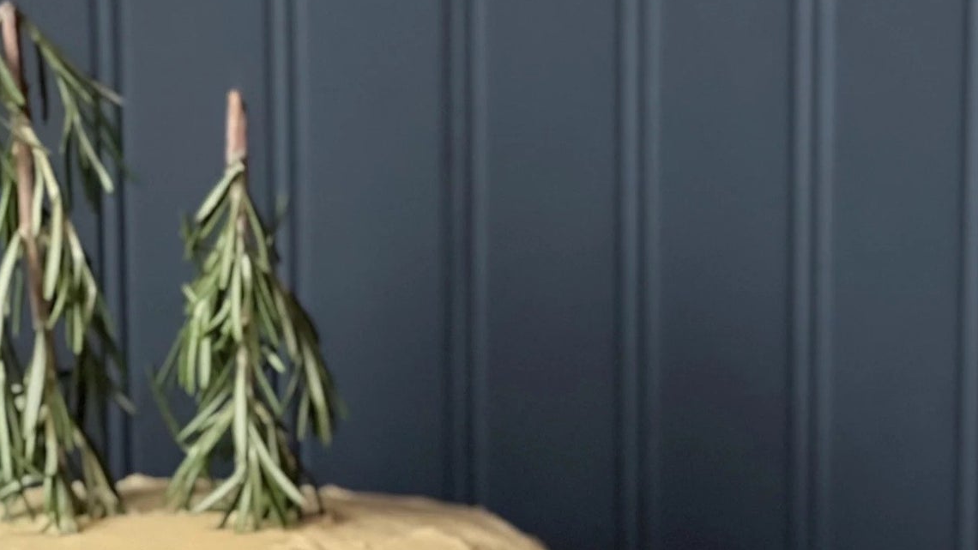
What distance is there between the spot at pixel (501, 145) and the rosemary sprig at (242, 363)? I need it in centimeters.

16.5

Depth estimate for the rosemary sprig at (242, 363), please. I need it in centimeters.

80.7

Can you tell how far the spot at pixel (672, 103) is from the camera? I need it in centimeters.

92.9

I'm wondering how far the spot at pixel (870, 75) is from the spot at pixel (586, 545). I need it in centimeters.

17.4

